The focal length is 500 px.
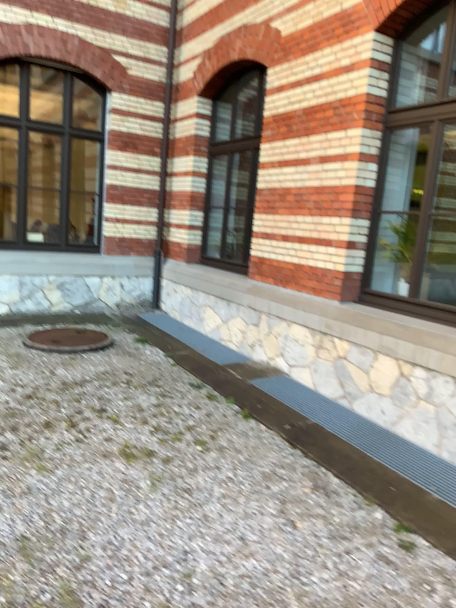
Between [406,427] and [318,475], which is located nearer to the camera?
[318,475]

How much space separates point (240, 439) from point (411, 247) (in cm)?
219

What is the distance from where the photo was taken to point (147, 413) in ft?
13.1

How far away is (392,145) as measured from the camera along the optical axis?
4598 mm

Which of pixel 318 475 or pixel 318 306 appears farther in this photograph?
pixel 318 306

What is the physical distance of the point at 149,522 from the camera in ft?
8.52

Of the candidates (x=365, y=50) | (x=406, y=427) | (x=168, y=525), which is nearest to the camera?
(x=168, y=525)

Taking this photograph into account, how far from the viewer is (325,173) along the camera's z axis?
15.7ft

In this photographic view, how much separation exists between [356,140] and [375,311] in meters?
1.54

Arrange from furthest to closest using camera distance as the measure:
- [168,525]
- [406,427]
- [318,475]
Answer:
1. [406,427]
2. [318,475]
3. [168,525]

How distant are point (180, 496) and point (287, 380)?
230 centimetres

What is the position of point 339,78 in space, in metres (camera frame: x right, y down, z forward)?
(1.03, -2.01, 4.57)

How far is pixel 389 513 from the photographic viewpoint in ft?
9.43

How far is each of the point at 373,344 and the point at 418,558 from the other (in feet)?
6.40

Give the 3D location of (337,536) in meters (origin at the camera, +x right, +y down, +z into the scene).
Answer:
(0.58, 1.26, 2.62)

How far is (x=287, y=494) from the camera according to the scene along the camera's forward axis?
9.82 feet

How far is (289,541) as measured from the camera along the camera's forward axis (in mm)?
2547

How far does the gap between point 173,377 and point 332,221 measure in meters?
2.18

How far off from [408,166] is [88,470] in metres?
3.55

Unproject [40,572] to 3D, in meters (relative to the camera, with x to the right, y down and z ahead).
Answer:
(-0.82, 1.21, 2.19)

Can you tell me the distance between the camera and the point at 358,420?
13.4ft

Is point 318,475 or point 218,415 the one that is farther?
point 218,415

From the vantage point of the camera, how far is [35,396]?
407 cm
